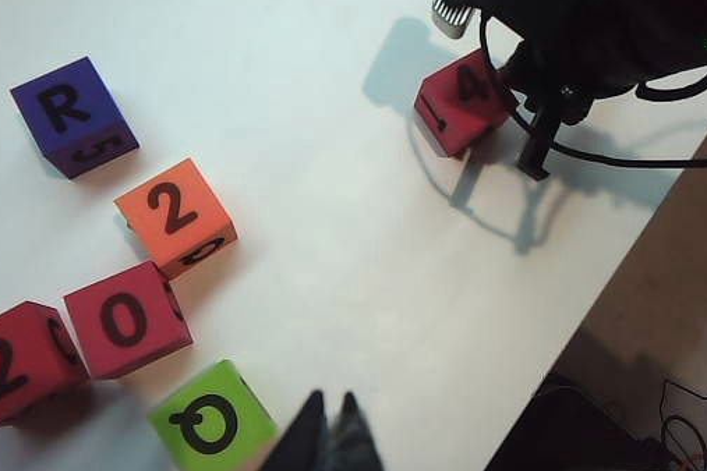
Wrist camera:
After turning this image 90 degrees to the right, is the lime-green block at (x=211, y=425) in the top or bottom half?

top

Which side of the photo, bottom or top, should a crop start from so that the orange block at (x=175, y=211) disappears before the lime-green block at (x=211, y=425)?

top

